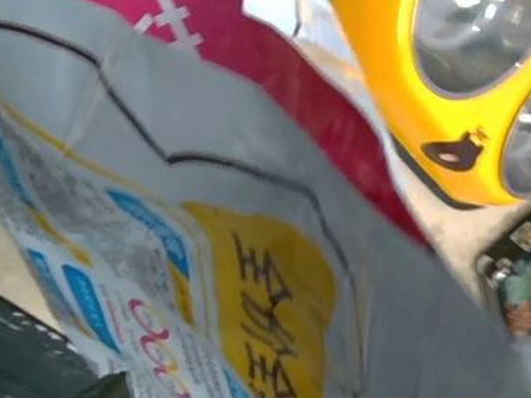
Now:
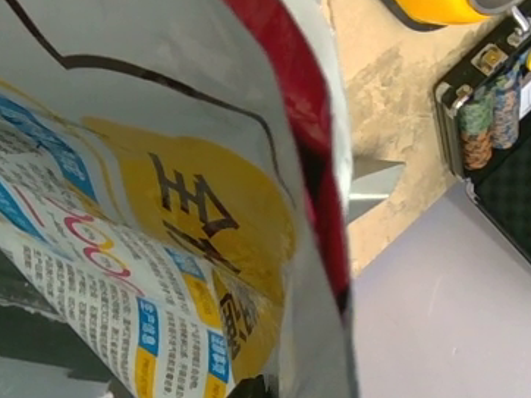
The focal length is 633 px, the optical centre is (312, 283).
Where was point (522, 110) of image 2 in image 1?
out of view
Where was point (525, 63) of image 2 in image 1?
out of view
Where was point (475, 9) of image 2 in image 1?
[510, 193]
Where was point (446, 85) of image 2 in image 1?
[487, 258]
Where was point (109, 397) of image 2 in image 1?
out of view
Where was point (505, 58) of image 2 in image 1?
out of view
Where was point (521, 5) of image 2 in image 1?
out of view
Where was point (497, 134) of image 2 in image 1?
out of view
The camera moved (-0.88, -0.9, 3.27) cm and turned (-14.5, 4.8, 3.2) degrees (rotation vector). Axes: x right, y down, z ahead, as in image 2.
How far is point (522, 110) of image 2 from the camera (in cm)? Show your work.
In image 1: out of view, so can't triangulate
Depth: about 78.7 cm
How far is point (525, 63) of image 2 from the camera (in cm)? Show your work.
In image 1: out of view, so can't triangulate
Depth: about 70.9 cm
